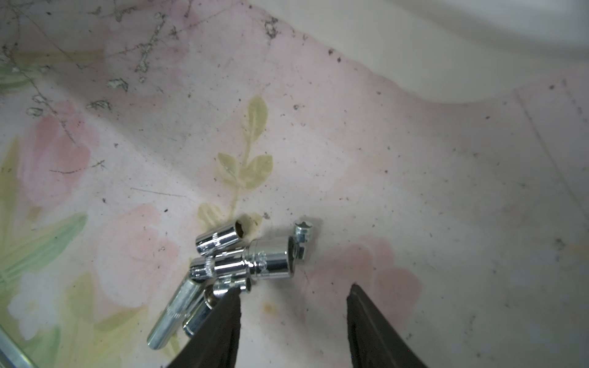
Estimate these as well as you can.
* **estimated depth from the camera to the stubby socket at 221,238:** 0.11 m
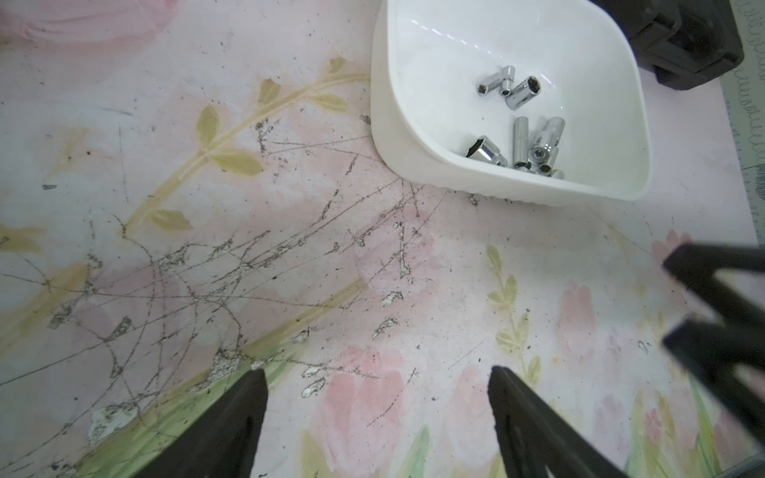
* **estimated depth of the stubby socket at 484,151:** 0.22 m
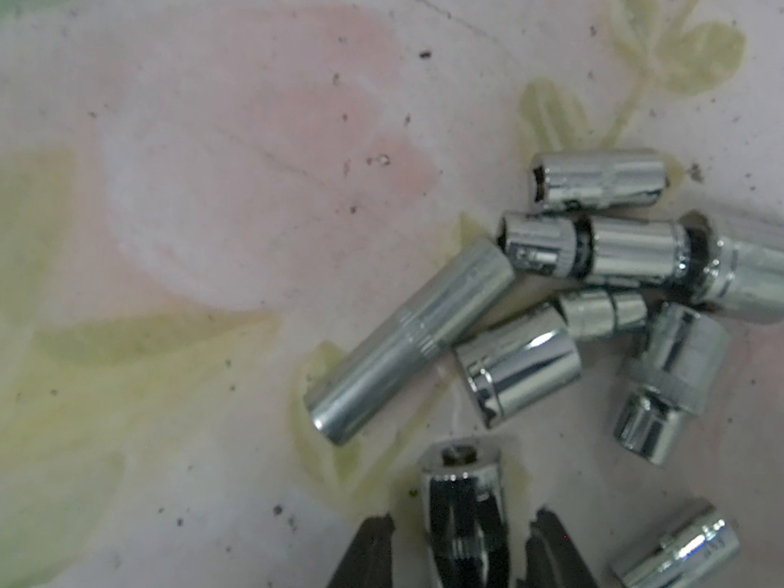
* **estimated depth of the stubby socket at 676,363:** 0.10 m
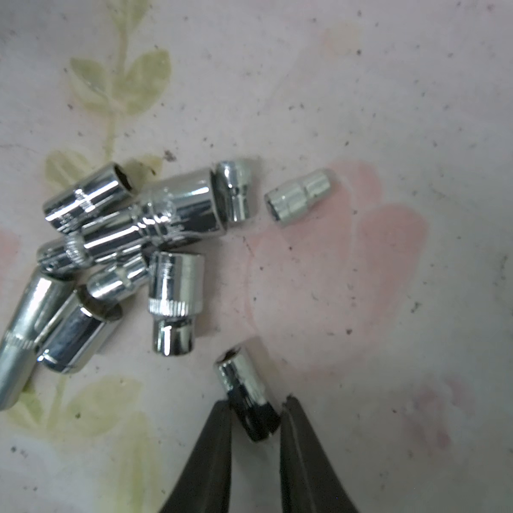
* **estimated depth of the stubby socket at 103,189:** 0.09 m
